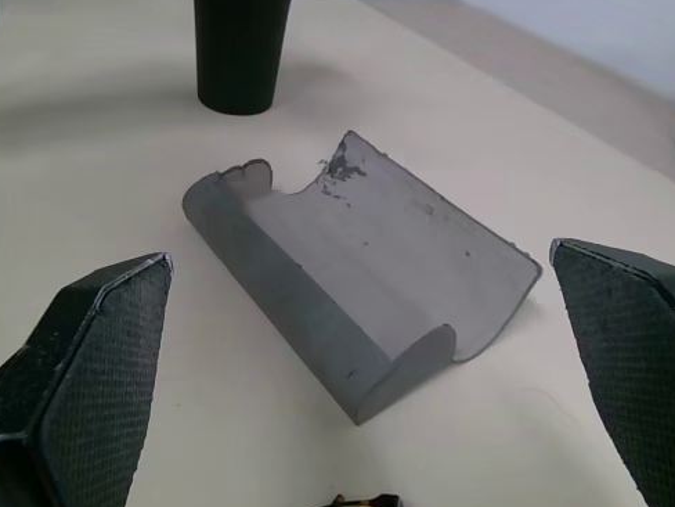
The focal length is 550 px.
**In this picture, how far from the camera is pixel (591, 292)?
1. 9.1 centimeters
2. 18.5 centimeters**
1

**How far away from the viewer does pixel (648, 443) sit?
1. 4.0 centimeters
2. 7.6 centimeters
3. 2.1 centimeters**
2

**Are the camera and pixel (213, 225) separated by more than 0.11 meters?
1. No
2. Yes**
2

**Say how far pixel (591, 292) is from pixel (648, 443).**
2.5 centimeters

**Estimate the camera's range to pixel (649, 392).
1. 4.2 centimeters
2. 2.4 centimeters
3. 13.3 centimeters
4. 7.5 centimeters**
4

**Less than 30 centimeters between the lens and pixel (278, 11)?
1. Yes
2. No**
2

